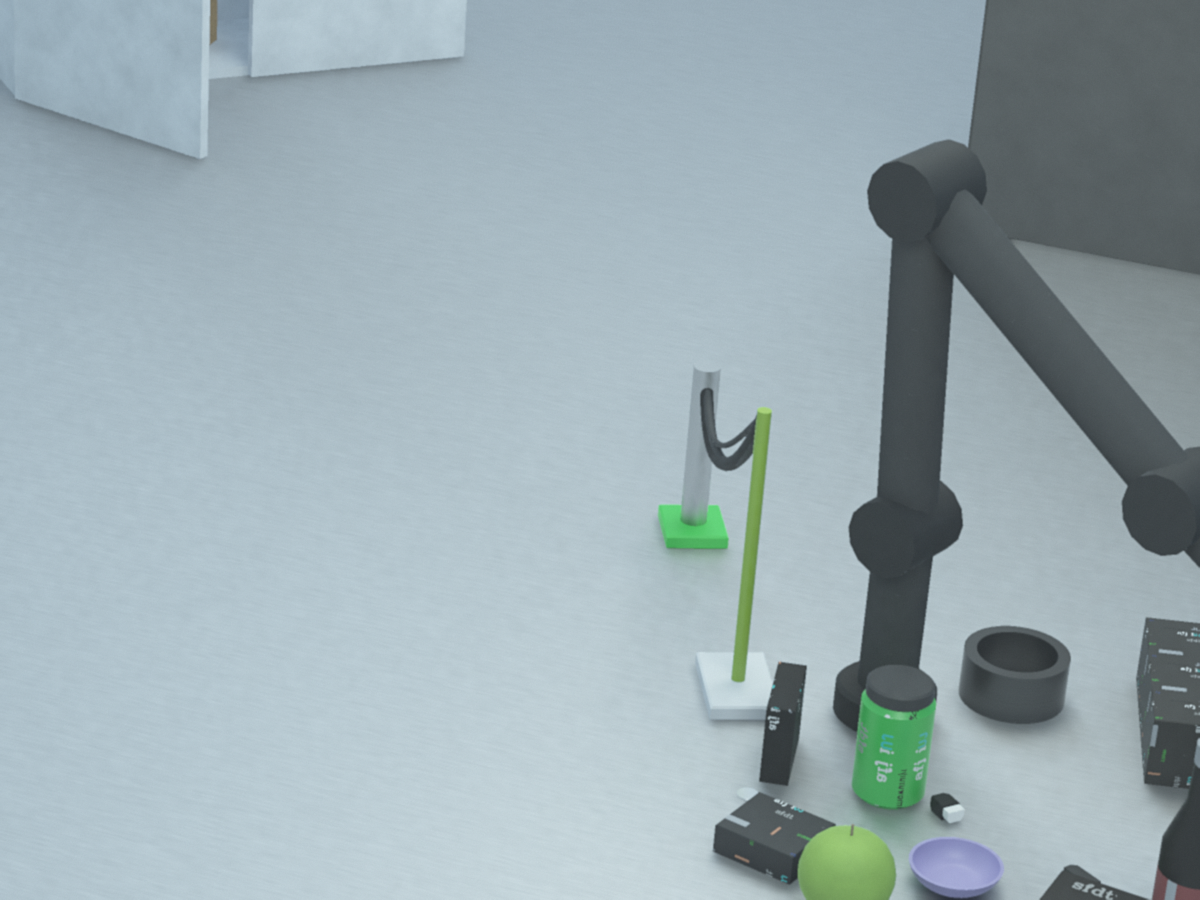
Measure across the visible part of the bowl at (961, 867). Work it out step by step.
True size ≈ 7.8 cm
Opposite edges: (911, 867), (1003, 867)
Size in pixels = 1003 − 911 = 92 px
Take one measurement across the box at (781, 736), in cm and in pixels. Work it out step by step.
True size ≈ 11.0 cm
Opposite edges: (776, 783), (789, 663)
Size in pixels = √((789 − 776)² + (783 − 663)²) = 121 px
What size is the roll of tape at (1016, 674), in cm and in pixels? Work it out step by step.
True size ≈ 9.8 cm
Opposite edges: (961, 667), (1067, 682)
Size in pixels = √((1067 − 961)² + (682 − 667)²) = 107 px
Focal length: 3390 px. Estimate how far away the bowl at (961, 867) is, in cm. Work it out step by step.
Distance = focal length × true size / size in pixels = 3390 × 7.8 / 92 = 287.4 cm
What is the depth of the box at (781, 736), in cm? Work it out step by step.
Distance = focal length × true size / size in pixels = 3390 × 11.0 / 121 = 308.2 cm
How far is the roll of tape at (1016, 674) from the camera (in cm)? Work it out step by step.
Distance = focal length × true size / size in pixels = 3390 × 9.8 / 107 = 310.5 cm
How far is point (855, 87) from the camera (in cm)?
463.9
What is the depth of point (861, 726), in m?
2.962
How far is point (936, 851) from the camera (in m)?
2.901
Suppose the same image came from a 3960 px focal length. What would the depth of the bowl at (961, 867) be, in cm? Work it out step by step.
Distance = focal length × true size / size in pixels = 3960 × 7.8 / 92 = 335.7 cm
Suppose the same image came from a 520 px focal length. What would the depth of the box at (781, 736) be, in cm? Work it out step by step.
Distance = focal length × true size / size in pixels = 520 × 11.0 / 121 = 47.3 cm
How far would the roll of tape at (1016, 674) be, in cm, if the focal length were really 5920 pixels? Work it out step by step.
Distance = focal length × true size / size in pixels = 5920 × 9.8 / 107 = 542.2 cm
